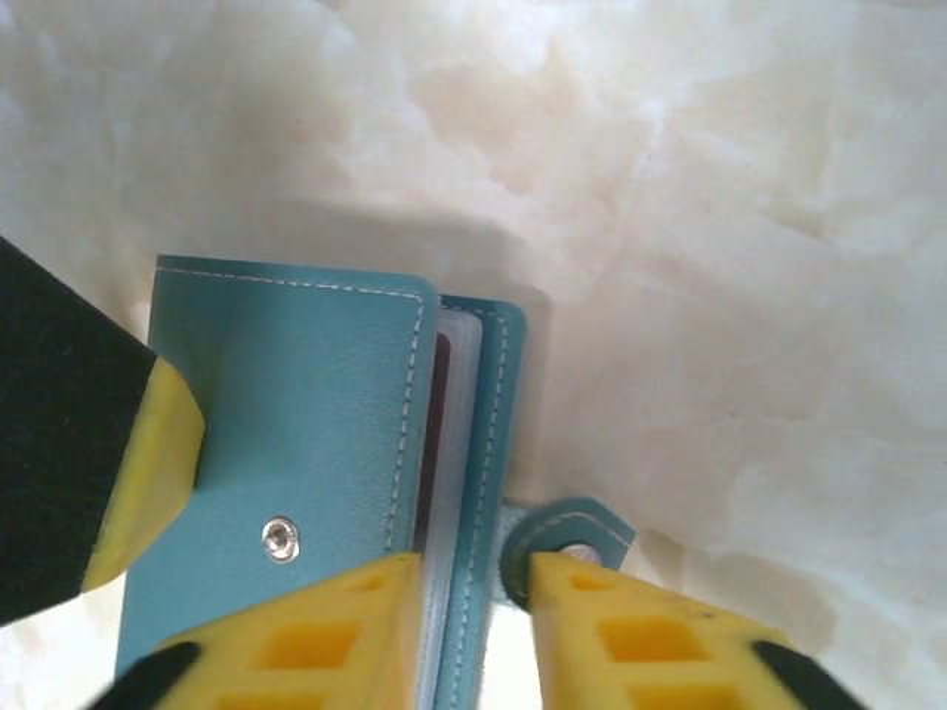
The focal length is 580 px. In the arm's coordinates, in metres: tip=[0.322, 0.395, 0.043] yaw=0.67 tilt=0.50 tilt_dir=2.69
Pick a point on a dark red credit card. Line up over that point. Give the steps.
Dark red credit card: pixel (435, 431)
Spot straight below the gripper: (503, 538)
Gap right in the picture ≈ -0.011 m
Gap up in the picture ≈ 0.021 m
Picture right, in the arm's axes = (cos(yaw), sin(yaw)) = (cos(0.67), sin(0.67)) = (0.784, 0.621)
Picture up, in the arm's axes = (-sin(yaw), cos(yaw)) = (-0.621, 0.784)
Move = gap right × picture right + gap up × picture up = -0.011 × (0.784, 0.621) + 0.021 × (-0.621, 0.784) = (-0.022, 0.010) m
New position = tip + move = (0.322, 0.395) + (-0.022, 0.010) = (0.300, 0.405) m
Distance to move = √((-0.022)² + 0.010²) = 0.024 m
Lined up before the move (within 0.02 m)? 0.024 ≥ 0.02, so no
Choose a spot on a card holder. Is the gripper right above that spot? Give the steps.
Card holder: pixel (296, 414)
Spot straight below the gripper: (503, 538)
Gap right in the picture ≈ -0.036 m
Gap up in the picture ≈ 0.025 m
Picture right, in the arm's axes = (cos(yaw), sin(yaw)) = (cos(0.67), sin(0.67)) = (0.784, 0.621)
Picture up, in the arm's axes = (-sin(yaw), cos(yaw)) = (-0.621, 0.784)
Move = gap right × picture right + gap up × picture up = -0.036 × (0.784, 0.621) + 0.025 × (-0.621, 0.784) = (-0.044, -0.003) m
New position = tip + move = (0.322, 0.395) + (-0.044, -0.003) = (0.278, 0.392) m
Distance to move = √((-0.044)² + (-0.003)²) = 0.044 m
Lined up (within 0.02 m)? 0.044 ≥ 0.02, so no
